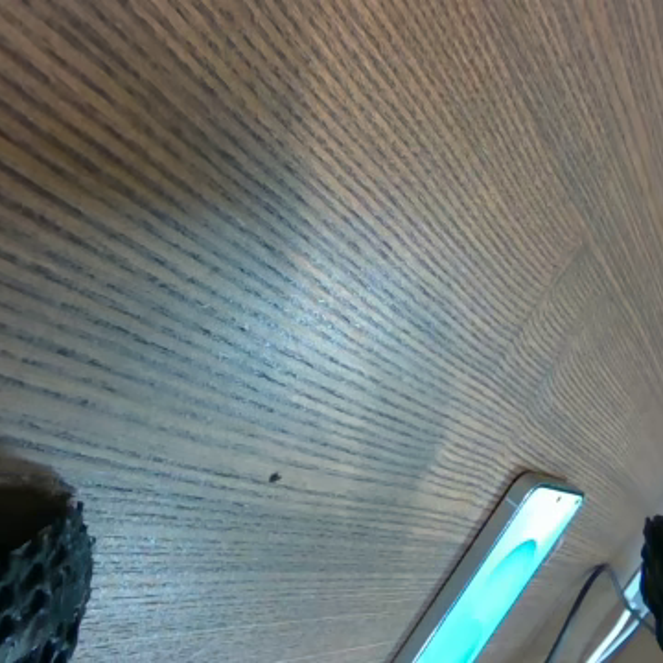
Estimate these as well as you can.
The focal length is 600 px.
Question: So is the phone @ 516,540 left of the fingers, or right of them?
Answer: Right.

Question: What's the approach-axis offset to the phone @ 516,540 from the fingertips?
Answer: Approx. 105 mm.

